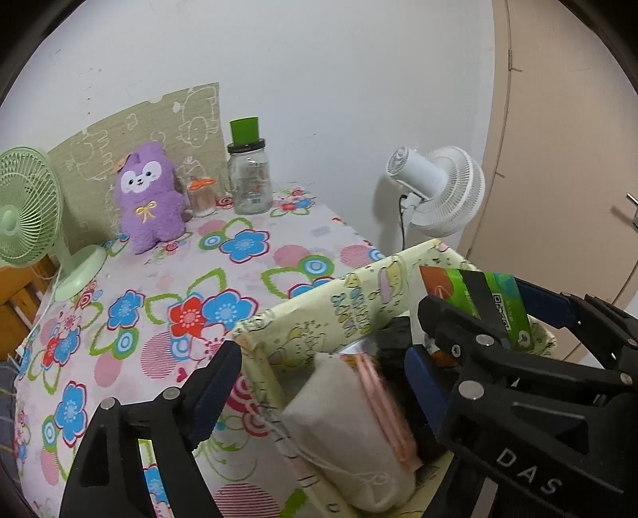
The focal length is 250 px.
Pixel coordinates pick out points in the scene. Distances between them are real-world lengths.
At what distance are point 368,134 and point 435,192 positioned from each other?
252mm

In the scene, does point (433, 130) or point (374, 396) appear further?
point (433, 130)

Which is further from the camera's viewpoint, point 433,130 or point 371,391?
point 433,130

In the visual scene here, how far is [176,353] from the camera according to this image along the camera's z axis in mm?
233

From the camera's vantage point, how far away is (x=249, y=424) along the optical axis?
18.2cm

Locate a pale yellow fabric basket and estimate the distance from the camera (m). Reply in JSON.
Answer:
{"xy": [351, 315], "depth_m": 0.188}

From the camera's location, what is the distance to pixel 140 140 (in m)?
0.356

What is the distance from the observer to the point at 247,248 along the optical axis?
375 mm

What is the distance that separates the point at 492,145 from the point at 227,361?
47.03 inches

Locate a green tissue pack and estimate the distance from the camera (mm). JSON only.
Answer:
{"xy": [483, 303], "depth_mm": 110}

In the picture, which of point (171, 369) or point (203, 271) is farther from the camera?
point (203, 271)

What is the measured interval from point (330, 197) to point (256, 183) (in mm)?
314

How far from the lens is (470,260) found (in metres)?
1.126

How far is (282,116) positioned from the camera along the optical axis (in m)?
0.484

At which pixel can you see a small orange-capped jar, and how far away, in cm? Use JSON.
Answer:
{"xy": [201, 195], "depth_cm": 43.9}

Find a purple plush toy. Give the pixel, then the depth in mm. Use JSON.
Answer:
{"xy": [150, 199], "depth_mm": 351}

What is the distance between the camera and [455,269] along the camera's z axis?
0.124 metres

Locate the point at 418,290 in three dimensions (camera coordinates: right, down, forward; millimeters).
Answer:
(51, 6, 123)

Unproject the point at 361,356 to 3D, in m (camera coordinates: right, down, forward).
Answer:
(0.027, 0.052, 0.156)

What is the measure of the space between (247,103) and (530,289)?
1.927ft

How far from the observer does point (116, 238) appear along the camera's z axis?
42.9 cm

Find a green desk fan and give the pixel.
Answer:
(28,215)

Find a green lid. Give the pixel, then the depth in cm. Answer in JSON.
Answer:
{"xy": [245, 131], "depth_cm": 36.0}
